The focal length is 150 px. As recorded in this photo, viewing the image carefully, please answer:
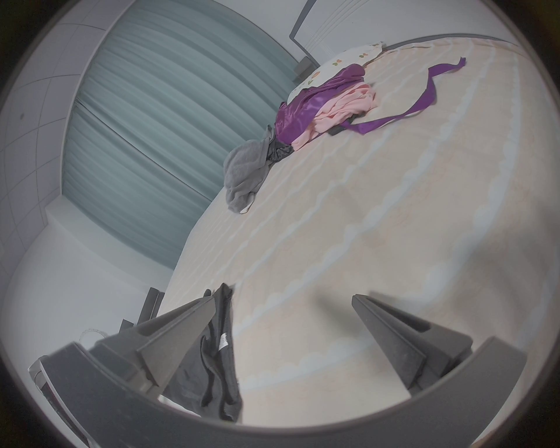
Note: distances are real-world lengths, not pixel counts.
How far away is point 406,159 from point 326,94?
261 millimetres

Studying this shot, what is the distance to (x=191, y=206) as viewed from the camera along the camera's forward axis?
1657mm

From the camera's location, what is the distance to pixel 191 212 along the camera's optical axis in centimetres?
170.5

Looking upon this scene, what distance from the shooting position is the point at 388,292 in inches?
3.41

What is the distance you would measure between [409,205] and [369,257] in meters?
0.058

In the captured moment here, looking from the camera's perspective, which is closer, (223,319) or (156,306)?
(223,319)

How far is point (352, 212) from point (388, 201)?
38mm

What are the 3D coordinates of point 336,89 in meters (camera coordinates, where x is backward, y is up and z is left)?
(-0.258, 0.305, -0.128)

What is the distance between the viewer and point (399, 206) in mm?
111

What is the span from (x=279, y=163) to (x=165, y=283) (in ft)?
8.953

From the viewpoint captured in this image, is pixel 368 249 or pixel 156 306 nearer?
pixel 368 249

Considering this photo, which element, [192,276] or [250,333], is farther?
[192,276]

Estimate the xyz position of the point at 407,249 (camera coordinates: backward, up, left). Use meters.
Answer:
(-0.091, -0.018, -0.095)

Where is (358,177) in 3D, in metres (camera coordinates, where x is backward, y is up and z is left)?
(-0.166, 0.056, -0.094)

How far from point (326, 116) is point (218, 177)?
4.913 ft

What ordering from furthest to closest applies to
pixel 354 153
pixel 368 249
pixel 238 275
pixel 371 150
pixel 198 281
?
pixel 198 281 > pixel 238 275 > pixel 354 153 > pixel 371 150 > pixel 368 249

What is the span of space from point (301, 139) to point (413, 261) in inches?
14.06

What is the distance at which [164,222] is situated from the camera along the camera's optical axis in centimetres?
170.1

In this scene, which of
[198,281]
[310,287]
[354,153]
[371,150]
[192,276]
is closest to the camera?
[310,287]

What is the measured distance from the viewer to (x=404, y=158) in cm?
12.5

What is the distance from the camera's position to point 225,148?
4.514 ft

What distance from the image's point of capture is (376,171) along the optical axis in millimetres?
148

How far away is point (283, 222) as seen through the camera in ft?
0.771
